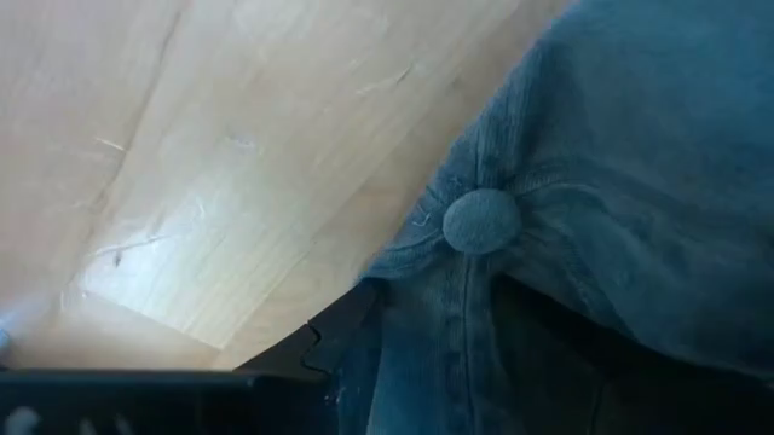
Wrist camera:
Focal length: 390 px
end effector lateral offset to the top button ... Right: 0.01 m.
Hand cam up/down from the gripper axis for the top button ... Up.
